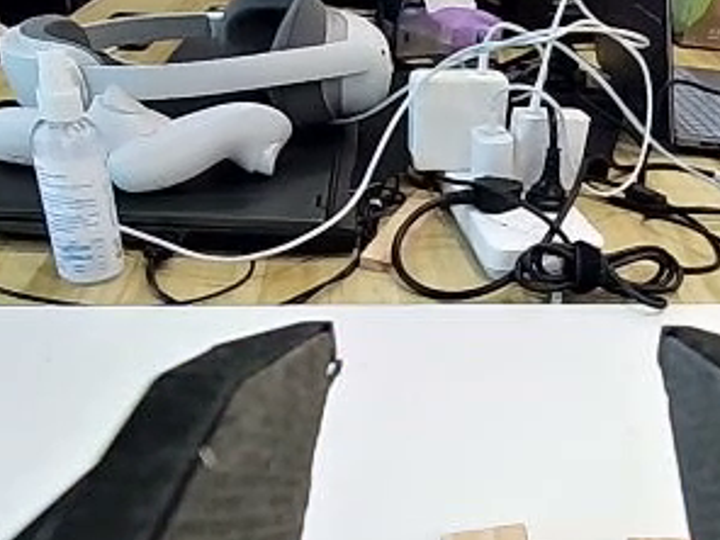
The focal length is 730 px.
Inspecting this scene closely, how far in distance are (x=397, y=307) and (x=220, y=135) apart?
0.595ft

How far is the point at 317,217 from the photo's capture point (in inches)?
20.74

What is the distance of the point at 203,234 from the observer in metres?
0.520

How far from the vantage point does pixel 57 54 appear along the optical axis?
44.2 cm

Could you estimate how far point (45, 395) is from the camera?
39.1 centimetres

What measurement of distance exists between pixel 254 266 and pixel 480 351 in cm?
17.6

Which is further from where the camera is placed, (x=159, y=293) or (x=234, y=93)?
(x=234, y=93)

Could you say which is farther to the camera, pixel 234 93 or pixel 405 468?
pixel 234 93

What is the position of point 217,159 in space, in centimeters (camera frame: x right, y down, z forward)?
(-9.6, -7.6, 55.4)

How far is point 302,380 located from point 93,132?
0.406 m

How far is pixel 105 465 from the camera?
6.9 cm

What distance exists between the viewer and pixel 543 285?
476 mm

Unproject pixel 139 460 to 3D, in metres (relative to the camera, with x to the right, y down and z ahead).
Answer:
(-0.019, 0.017, 0.069)

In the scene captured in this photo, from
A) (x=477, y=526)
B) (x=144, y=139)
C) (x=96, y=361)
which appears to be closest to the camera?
(x=477, y=526)

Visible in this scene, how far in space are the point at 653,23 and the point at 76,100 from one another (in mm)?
536

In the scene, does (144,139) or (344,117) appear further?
(344,117)

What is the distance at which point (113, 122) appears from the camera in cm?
54.4

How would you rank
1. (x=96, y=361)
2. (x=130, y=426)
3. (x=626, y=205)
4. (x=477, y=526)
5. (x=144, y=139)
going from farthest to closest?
(x=626, y=205), (x=144, y=139), (x=96, y=361), (x=477, y=526), (x=130, y=426)

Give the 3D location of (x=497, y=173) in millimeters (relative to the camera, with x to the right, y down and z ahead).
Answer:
(105, -74, 559)

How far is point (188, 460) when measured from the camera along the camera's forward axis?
68 mm

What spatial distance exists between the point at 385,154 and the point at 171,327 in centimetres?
25.7

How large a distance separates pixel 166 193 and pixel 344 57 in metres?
0.186

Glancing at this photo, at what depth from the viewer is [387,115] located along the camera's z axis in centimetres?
69.4
